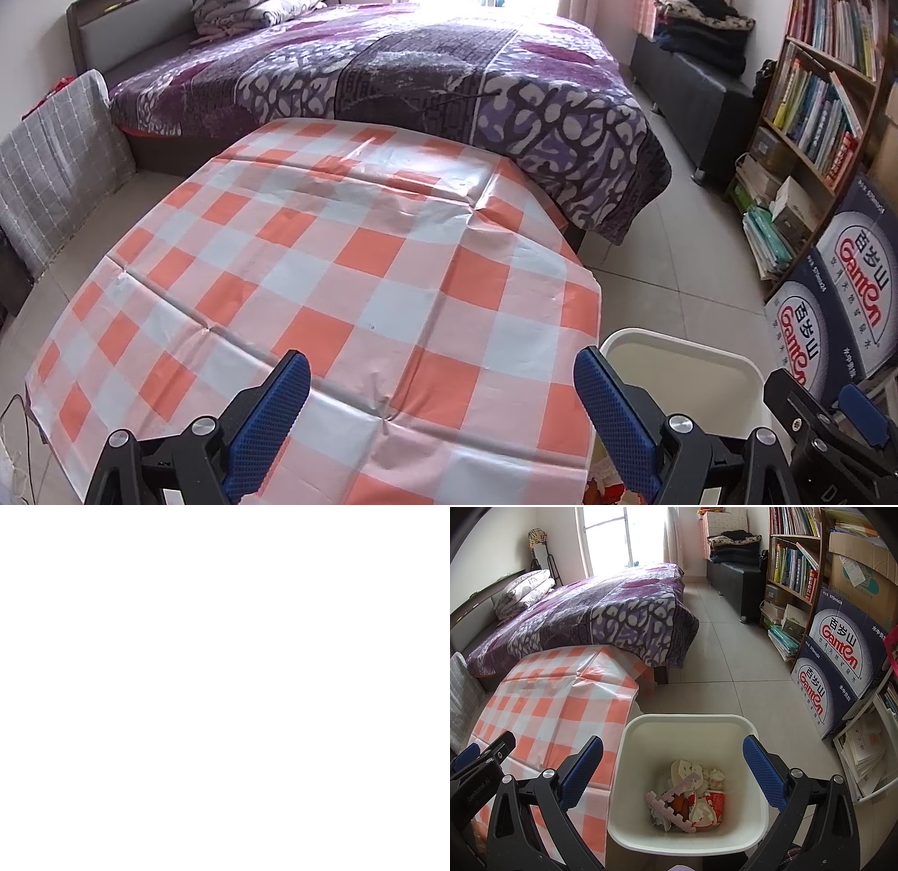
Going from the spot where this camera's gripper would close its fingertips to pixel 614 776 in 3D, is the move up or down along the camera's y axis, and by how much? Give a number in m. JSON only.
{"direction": "down", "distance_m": 0.090}

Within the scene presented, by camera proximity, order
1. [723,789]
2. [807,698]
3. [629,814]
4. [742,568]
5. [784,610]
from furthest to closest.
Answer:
[742,568] > [784,610] > [807,698] > [723,789] > [629,814]

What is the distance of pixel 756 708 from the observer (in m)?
0.606

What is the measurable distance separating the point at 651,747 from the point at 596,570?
282.5 centimetres

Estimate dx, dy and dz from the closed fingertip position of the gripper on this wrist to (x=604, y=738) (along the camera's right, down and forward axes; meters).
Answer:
(-0.119, 0.045, 0.137)

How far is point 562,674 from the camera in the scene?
1.268 ft

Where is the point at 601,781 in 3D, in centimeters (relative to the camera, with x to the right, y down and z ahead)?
(-10.6, 13.4, 21.2)

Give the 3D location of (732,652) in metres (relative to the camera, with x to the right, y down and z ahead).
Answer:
(0.304, -0.194, 0.859)

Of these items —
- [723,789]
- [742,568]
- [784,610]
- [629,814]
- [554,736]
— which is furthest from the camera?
[742,568]

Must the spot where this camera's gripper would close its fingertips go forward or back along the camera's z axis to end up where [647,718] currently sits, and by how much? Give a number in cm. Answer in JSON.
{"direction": "forward", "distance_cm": 16.6}

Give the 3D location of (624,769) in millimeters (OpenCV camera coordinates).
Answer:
(-79, 126, 245)

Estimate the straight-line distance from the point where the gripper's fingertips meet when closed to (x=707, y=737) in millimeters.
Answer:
209

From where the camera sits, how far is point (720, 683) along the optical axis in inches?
28.00

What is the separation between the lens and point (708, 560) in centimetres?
166.3

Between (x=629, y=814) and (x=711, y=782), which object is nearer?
(x=629, y=814)

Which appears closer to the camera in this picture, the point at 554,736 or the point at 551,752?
the point at 551,752

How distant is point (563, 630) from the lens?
507mm

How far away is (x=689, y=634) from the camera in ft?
1.835

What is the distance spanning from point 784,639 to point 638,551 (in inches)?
92.31

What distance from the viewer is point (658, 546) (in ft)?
5.838

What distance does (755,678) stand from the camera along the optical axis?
71.6 cm

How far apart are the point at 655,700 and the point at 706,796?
40.9cm

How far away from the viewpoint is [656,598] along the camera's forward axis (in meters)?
0.498

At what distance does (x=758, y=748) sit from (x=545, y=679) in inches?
19.96

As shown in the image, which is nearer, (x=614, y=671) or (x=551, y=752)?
(x=551, y=752)

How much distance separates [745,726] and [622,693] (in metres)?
0.247

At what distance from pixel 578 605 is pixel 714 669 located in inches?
25.84
